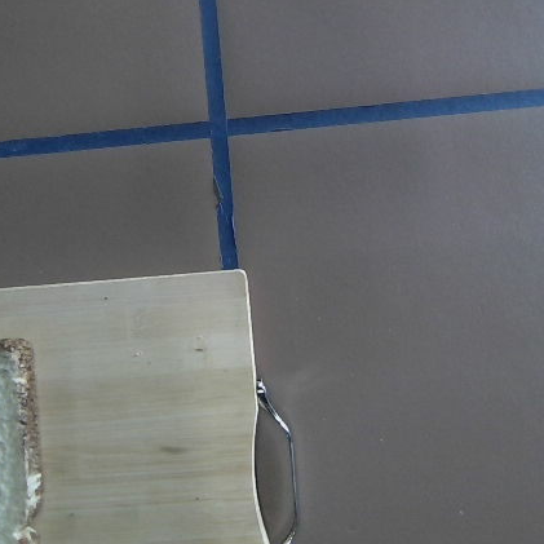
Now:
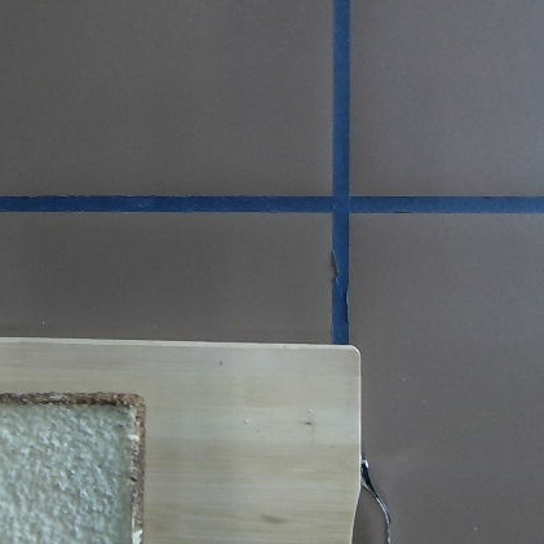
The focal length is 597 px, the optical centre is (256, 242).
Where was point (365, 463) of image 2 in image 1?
[260, 384]
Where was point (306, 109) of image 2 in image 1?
[174, 34]
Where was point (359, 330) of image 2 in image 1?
[248, 253]
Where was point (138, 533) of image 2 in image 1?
[36, 476]
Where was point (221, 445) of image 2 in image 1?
[113, 381]
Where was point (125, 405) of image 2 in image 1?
[6, 348]
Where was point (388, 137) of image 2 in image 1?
[259, 55]
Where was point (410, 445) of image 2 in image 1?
[308, 364]
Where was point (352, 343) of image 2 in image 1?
[240, 267]
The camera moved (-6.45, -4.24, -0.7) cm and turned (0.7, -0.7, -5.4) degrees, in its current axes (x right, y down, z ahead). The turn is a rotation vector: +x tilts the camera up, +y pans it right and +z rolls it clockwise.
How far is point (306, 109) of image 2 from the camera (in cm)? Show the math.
Same point in image 1: (174, 34)
Lens distortion: small
With the camera's turn undone = (174, 34) rotated by (-0.7, 0.7, 5.4) degrees = (201, 36)
Disparity in x = 201 - 306 = -105 px
Pixels from centre = 201 - 256 = -55 px
Depth = (focal length * move right - pixels from centre * move ahead) / disparity = (597 * (-6.45) - (-55) * (-0.7)) / (-105) = (-3850.65 - 38.5) / (-105) = -3889.15 / (-105) = 37.0 cm
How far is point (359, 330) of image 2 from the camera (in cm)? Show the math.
Same point in image 1: (248, 253)
Lens distortion: small
With the camera's turn undone = (248, 253) rotated by (-0.7, 0.7, 5.4) degrees = (254, 260)
Disparity in x = 254 - 359 = -105 px
Pixels from centre = 254 - 256 = -2 px
Depth = (focal length * move right - pixels from centre * move ahead) / disparity = (597 * (-6.45) - (-2) * (-0.7)) / (-105) = (-3850.65 - 1.4) / (-105) = -3852.05 / (-105) = 36.7 cm
